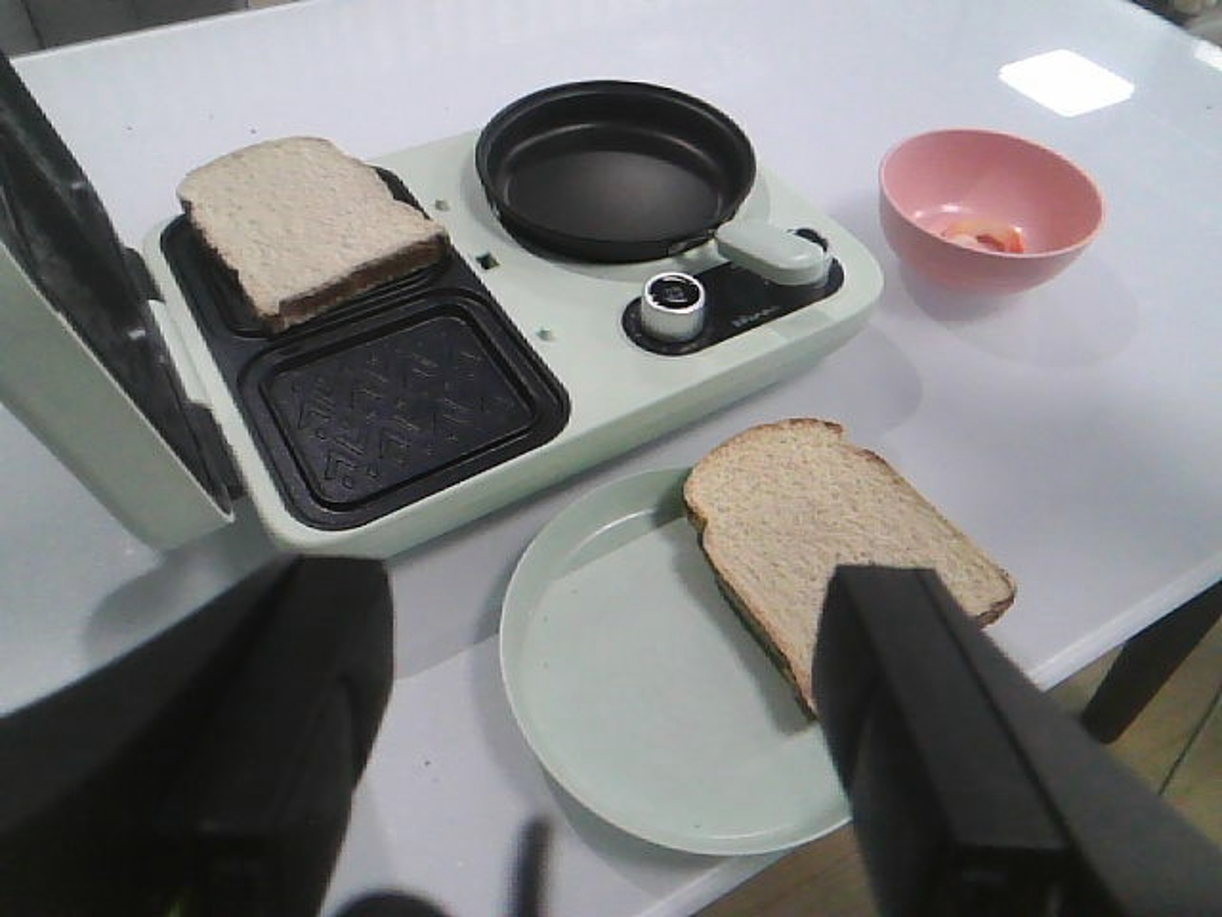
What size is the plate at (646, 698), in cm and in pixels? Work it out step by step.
Physical span ≈ 16.5 cm
Edges: (559, 515), (734, 852)
Apparent span = √((734 − 559)² + (852 − 515)²) = 380 px
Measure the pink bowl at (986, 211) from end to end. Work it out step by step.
Physical span ≈ 13.3 cm
Edges: (881, 211), (1102, 211)
Apparent span = 1102 − 881 = 221 px
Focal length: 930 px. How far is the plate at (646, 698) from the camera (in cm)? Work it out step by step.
Depth = focal length × physical span ÷ apparent span = 930 × 16.5 ÷ 380 = 40.4 cm
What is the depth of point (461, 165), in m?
0.576
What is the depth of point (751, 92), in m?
0.760
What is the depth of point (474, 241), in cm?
52.7
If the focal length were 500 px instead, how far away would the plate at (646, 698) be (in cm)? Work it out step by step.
Depth = focal length × physical span ÷ apparent span = 500 × 16.5 ÷ 380 = 21.7 cm
